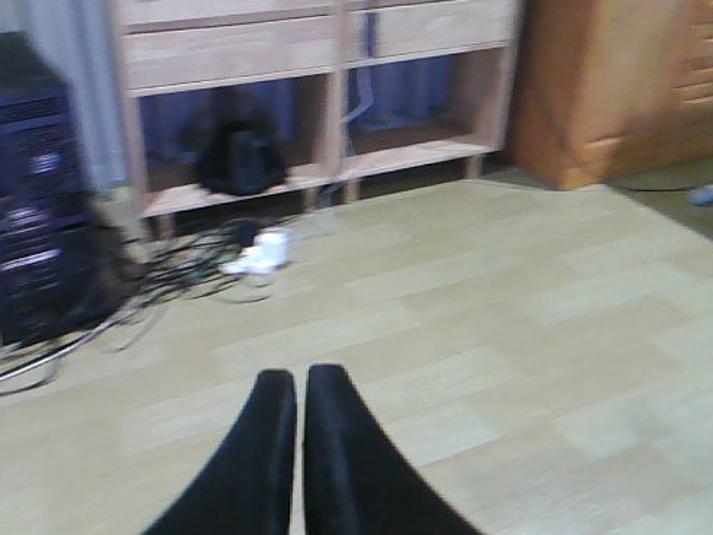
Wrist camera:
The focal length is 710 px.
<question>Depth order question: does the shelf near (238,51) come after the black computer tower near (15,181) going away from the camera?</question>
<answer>Yes</answer>
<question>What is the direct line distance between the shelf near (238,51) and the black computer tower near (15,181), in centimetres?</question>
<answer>Roughly 62.7 centimetres in a straight line.</answer>
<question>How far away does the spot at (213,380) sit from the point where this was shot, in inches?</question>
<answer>It's roughly 58.8 inches from the lens.</answer>
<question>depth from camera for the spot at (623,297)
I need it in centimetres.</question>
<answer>Looks like 180.9 centimetres.</answer>
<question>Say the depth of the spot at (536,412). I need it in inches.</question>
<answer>Approximately 57.8 inches.</answer>
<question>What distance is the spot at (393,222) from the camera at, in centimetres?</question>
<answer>Depth: 210.6 centimetres.</answer>
